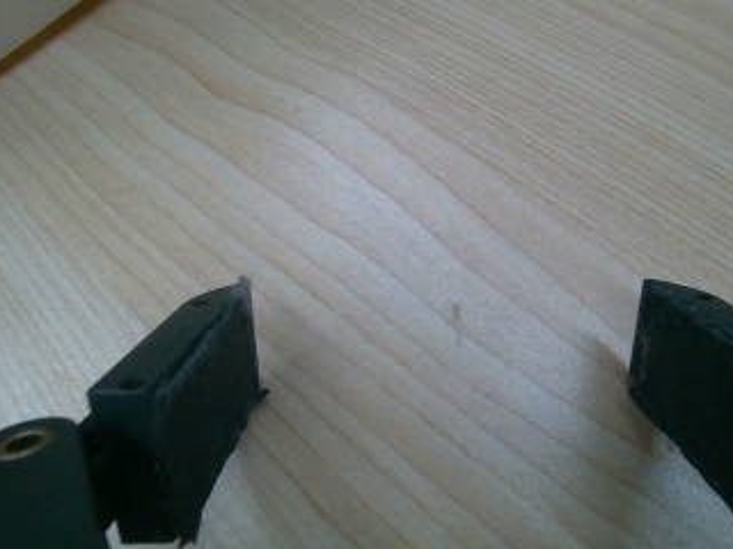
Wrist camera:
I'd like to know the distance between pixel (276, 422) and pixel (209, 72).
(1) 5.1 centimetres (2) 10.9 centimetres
(2)
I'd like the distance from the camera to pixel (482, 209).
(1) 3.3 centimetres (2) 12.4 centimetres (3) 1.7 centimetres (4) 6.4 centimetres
(2)
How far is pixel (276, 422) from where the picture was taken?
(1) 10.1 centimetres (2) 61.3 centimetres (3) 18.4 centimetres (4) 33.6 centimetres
(1)
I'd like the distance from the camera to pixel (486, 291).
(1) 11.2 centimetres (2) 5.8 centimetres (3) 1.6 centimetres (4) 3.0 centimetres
(1)
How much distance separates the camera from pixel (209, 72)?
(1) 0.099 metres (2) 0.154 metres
(2)
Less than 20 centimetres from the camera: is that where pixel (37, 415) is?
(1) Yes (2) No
(1)
